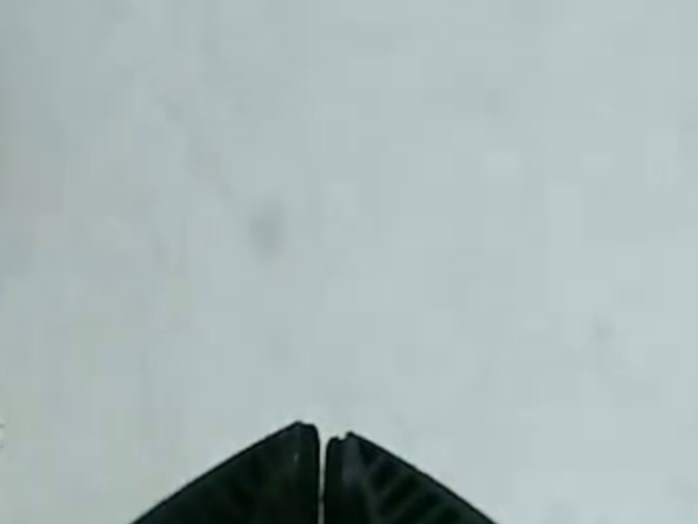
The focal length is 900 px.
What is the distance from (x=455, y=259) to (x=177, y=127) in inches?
3.54

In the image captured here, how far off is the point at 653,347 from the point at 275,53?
0.147 metres

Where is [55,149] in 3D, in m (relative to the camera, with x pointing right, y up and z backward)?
(-0.082, 0.031, -0.260)

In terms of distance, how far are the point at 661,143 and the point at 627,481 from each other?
4.23 inches

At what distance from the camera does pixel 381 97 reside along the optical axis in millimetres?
270

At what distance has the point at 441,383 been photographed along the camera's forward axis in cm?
27.6

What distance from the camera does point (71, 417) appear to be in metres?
0.264

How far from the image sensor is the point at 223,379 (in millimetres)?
268

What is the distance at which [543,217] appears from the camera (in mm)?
277

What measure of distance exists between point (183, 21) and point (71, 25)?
0.099 feet

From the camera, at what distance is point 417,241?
0.273 metres

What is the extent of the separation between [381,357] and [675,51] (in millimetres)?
129

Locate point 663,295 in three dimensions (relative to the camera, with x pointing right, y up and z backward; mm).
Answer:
(99, -10, -283)

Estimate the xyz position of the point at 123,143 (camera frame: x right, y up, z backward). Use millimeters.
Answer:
(-64, 33, -262)

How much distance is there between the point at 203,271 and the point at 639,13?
15.2 centimetres

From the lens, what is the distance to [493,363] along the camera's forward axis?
0.910 ft

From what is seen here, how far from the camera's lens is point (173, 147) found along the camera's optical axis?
26.4 centimetres

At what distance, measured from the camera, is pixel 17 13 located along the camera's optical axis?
0.258 metres
